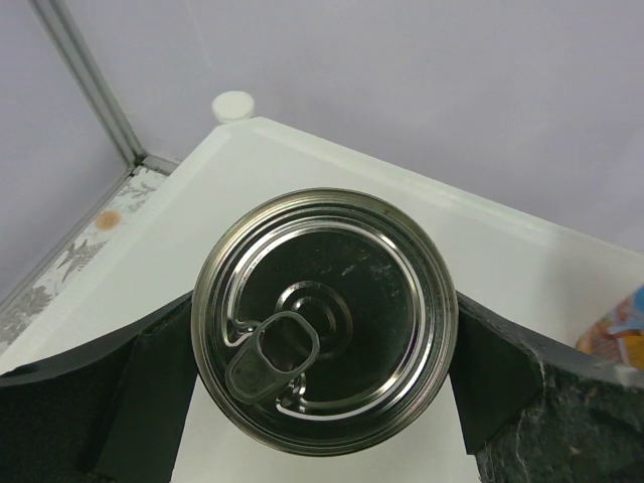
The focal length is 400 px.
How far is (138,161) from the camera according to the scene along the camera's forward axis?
752 millimetres

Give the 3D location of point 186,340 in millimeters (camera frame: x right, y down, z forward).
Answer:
(-42, 29, 119)

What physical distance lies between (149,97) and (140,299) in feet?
1.55

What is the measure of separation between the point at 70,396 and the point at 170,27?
52.3cm

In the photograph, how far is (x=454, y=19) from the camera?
338 mm

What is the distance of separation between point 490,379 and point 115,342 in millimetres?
92

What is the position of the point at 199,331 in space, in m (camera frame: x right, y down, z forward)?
(-0.037, 0.025, 0.117)

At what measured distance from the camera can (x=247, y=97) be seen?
0.34 m

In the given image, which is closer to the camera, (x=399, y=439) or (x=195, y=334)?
(x=195, y=334)

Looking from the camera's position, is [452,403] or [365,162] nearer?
[452,403]

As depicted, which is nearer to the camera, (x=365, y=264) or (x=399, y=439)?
(x=365, y=264)

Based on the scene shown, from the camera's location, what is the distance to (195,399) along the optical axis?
218 millimetres

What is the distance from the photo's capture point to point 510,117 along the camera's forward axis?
0.39 metres

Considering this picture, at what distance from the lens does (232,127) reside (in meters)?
0.33

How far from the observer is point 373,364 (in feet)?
0.37

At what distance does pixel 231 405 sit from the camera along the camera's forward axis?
0.11 m

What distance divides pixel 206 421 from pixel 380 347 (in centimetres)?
14.3

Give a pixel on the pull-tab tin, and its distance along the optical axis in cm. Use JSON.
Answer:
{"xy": [325, 320], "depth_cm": 11.8}
